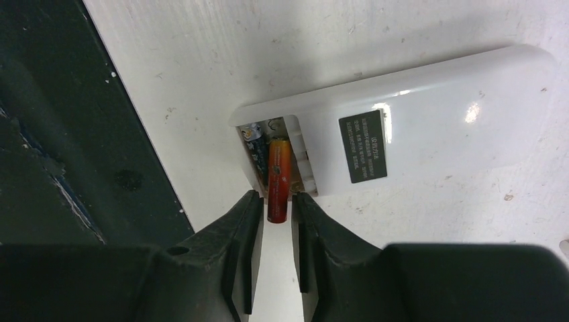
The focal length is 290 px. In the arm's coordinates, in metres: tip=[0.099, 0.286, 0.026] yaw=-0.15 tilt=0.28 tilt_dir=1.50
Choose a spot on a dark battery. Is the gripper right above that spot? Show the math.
Dark battery: pixel (251, 132)
Going straight down, the gripper lands at: (276, 196)
Error right in the picture ≈ -0.010 m
Error up in the picture ≈ 0.036 m
Picture right, in the arm's axes = (cos(yaw), sin(yaw)) = (cos(-0.15), sin(-0.15)) = (0.989, -0.149)
Picture up, in the arm's axes = (-sin(yaw), cos(yaw)) = (0.149, 0.989)
Move = error right × picture right + error up × picture up = -0.010 × (0.989, -0.149) + 0.036 × (0.149, 0.989) = (-0.005, 0.037) m
Target = tip + move = (0.099, 0.286) + (-0.005, 0.037) = (0.094, 0.323) m
Distance to move = √((-0.005)² + 0.037²) = 0.037 m
Lined up (within 0.02 m)? 0.037 ≥ 0.02, so no
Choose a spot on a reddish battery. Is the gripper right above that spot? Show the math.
Reddish battery: pixel (279, 149)
Going straight down, the gripper lands at: (276, 196)
Error right in the picture ≈ 0.002 m
Error up in the picture ≈ 0.029 m
Picture right, in the arm's axes = (cos(yaw), sin(yaw)) = (cos(-0.15), sin(-0.15)) = (0.989, -0.149)
Picture up, in the arm's axes = (-sin(yaw), cos(yaw)) = (0.149, 0.989)
Move = error right × picture right + error up × picture up = 0.002 × (0.989, -0.149) + 0.029 × (0.149, 0.989) = (0.006, 0.028) m
Target = tip + move = (0.099, 0.286) + (0.006, 0.028) = (0.105, 0.314) m
Distance to move = √(0.006² + 0.028²) = 0.029 m
Lined up (within 0.02 m)? 0.029 ≥ 0.02, so no
